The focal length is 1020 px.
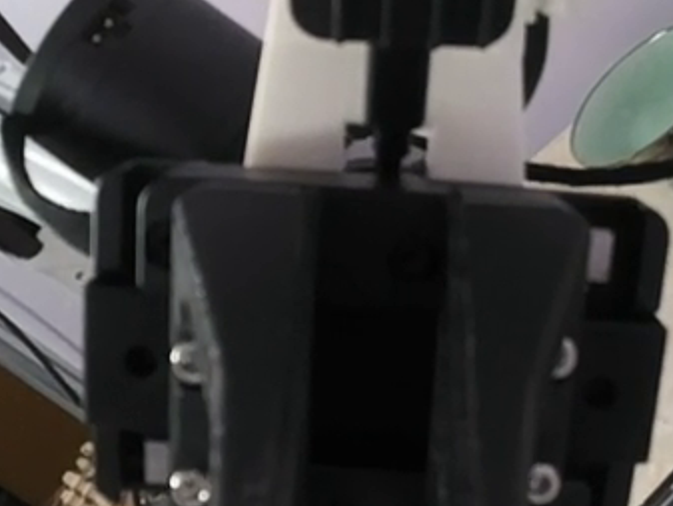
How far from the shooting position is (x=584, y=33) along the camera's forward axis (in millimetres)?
819

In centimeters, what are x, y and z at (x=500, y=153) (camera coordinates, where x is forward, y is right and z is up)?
(18.7, 3.0, 1.9)

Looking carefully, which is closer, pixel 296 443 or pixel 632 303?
pixel 296 443

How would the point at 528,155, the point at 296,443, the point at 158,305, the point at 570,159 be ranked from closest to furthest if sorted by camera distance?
the point at 296,443 < the point at 158,305 < the point at 570,159 < the point at 528,155

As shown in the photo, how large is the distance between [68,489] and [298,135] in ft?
3.258

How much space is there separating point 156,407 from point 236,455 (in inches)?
3.12

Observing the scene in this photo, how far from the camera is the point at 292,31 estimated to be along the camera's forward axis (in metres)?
0.185

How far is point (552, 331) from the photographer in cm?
13.6

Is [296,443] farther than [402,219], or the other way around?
[402,219]

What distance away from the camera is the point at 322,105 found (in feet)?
0.616

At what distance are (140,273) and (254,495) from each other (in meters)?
0.077

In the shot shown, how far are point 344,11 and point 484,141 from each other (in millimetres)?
44

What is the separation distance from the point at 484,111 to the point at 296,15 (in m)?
0.045

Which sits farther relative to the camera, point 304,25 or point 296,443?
point 304,25

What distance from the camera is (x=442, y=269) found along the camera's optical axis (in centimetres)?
17.0

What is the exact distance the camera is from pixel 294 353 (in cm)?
12.7

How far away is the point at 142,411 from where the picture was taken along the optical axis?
0.187 metres

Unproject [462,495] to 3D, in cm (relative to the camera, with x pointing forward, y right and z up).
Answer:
(11.0, 1.4, -2.7)

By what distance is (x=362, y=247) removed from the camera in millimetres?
169

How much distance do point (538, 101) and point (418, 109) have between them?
2.267 feet

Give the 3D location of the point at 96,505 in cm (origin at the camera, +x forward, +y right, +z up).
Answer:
(99.7, -24.2, -25.2)

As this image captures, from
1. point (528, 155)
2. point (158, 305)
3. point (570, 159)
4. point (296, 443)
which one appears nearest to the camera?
point (296, 443)

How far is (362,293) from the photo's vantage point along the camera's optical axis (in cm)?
17.0
